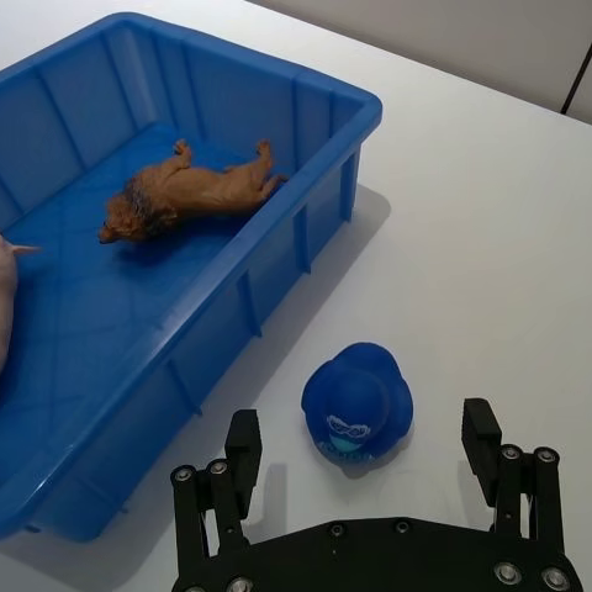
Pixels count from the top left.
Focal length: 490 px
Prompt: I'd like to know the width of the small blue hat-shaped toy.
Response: 46 mm, roughly.

